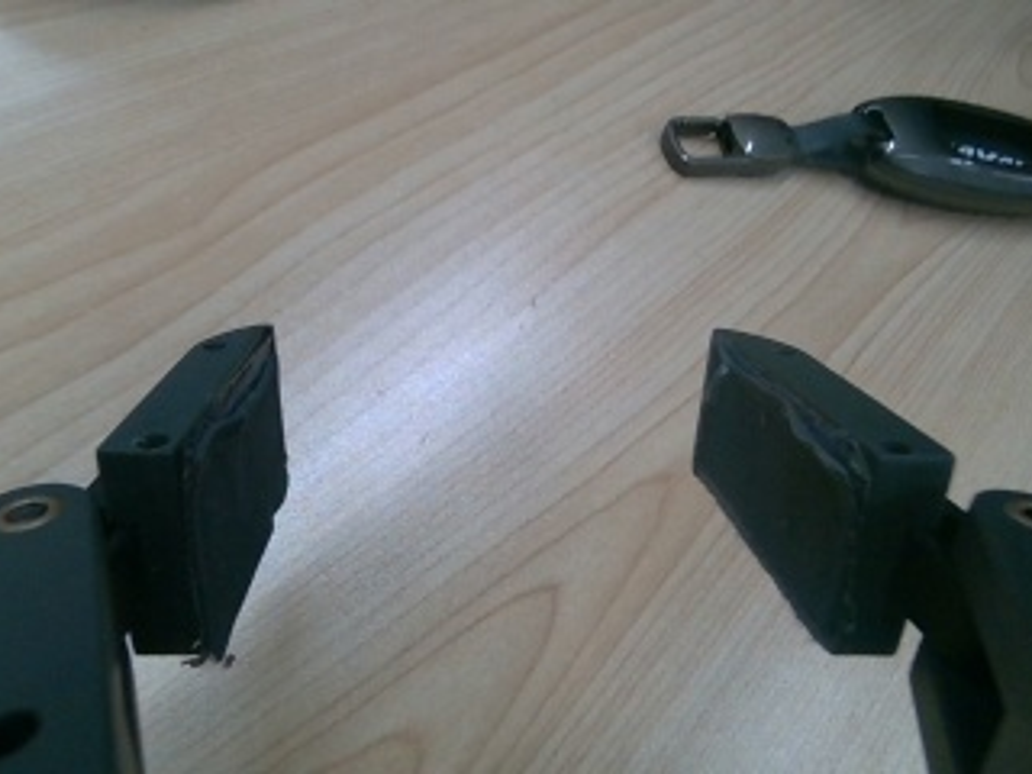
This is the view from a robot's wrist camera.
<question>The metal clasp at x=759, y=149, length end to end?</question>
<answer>Approx. 4 cm.</answer>
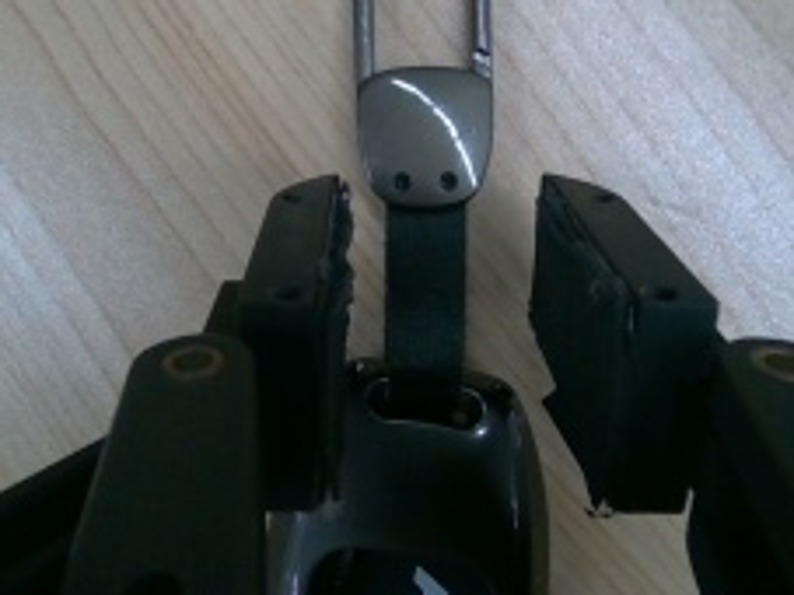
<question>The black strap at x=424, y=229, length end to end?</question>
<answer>Approx. 3 cm.</answer>
